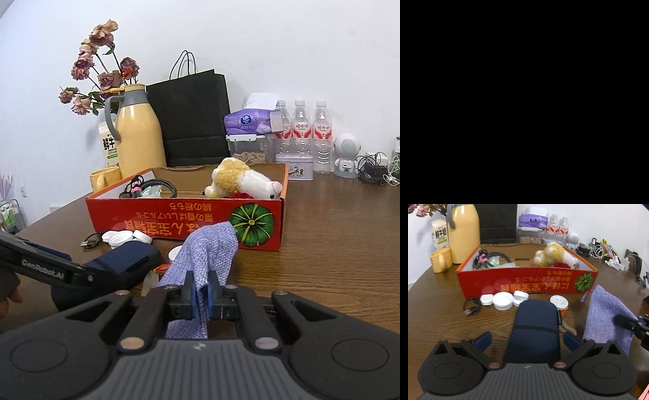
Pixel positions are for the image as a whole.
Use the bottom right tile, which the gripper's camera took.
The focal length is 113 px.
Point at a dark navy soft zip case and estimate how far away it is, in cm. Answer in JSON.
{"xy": [534, 324], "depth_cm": 15.7}
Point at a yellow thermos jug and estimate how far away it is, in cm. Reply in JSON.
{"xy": [463, 232], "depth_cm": 30.5}
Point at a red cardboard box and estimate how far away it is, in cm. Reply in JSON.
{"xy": [528, 284], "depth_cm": 22.9}
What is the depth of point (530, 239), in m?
0.485
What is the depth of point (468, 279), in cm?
19.4
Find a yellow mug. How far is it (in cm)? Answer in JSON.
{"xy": [441, 260], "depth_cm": 28.4}
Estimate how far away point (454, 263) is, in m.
0.383
